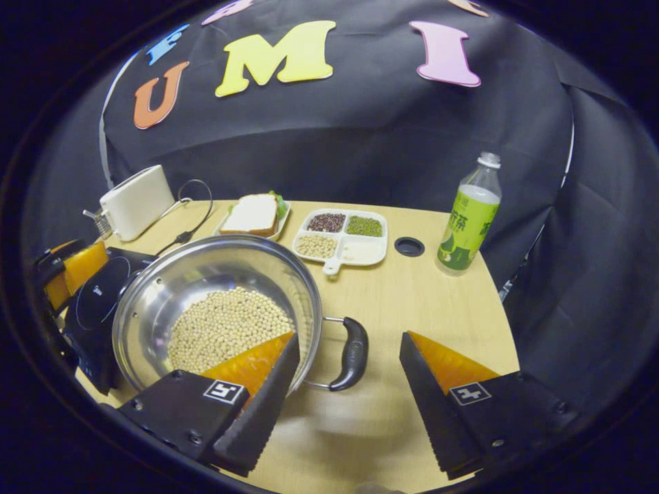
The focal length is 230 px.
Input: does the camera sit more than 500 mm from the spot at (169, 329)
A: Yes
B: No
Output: B
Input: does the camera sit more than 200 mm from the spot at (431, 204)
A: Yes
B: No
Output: A
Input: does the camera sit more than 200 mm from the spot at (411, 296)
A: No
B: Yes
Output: B
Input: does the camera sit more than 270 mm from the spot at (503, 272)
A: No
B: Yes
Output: B
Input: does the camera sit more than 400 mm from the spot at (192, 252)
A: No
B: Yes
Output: A
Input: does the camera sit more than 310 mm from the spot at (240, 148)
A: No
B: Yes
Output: B
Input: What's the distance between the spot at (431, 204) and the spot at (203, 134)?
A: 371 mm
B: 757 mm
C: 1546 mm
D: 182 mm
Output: B
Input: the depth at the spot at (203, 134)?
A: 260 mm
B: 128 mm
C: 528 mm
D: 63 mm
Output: C
